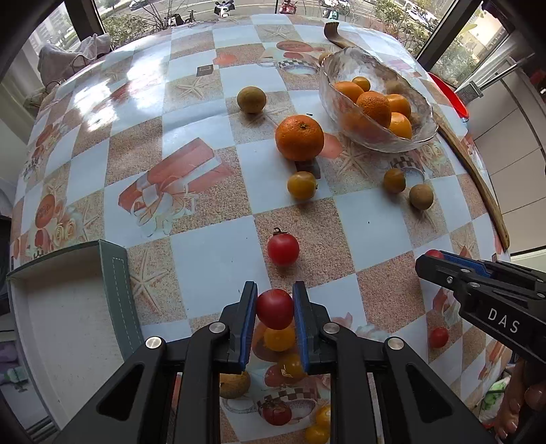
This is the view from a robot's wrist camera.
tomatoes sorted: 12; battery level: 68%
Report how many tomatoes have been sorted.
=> 12 tomatoes have been sorted.
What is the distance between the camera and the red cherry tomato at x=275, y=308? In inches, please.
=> Roughly 4.3 in.
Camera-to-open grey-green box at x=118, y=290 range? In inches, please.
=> Close to 4.4 in.
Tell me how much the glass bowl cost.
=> I can't tell what the bowl cost from a photo.
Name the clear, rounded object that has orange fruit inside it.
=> It is a clear glass bowl.
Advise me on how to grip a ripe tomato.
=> Gently, without squeezing it.
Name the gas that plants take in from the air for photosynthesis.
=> Plants take in carbon dioxide for photosynthesis.
